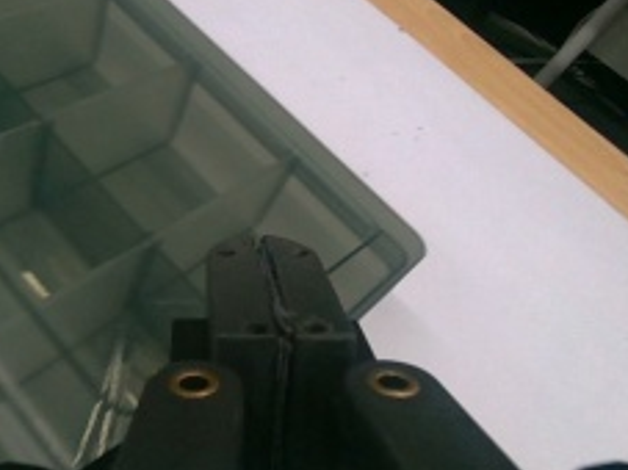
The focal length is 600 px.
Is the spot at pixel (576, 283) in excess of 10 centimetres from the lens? yep
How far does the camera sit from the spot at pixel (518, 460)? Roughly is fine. 22 centimetres
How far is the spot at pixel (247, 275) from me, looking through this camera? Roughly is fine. 10 centimetres
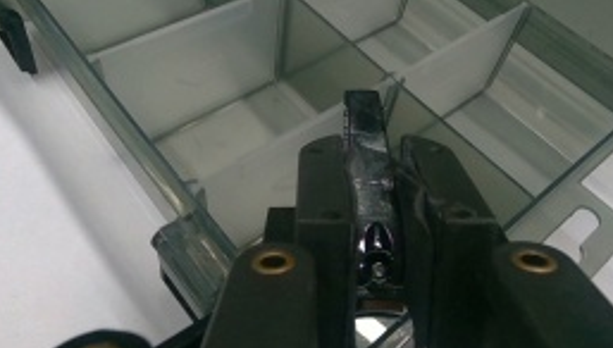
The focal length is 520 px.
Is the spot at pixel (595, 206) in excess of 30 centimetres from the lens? nope
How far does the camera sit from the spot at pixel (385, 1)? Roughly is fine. 20 centimetres
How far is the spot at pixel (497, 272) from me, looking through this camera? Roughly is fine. 7 centimetres
